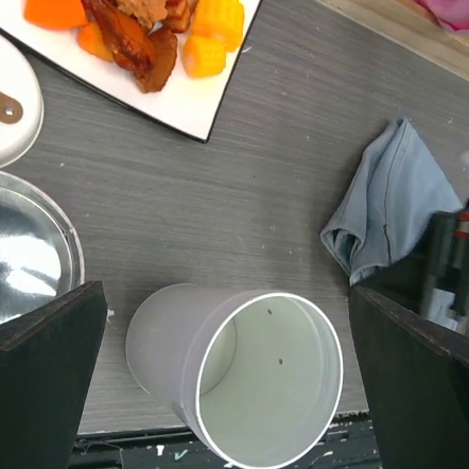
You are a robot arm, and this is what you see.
Looking at this wrist camera image, in which direction, left or right, would the food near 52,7 have to be shifted to sit in line with the gripper? -> right
Considering only the vertical axis of the image, is the white plate near 186,106 down or up from the food? -> down
To get to the white plate near 186,106 in this view, which way must the food slide, left or right? -> right
Is a 50 centimeters forward movement of the gripper going to undershoot the white plate near 186,106 with the fingertips? -> no
Is a 40 centimeters forward movement of the gripper going to overshoot the food with the fingertips? -> yes
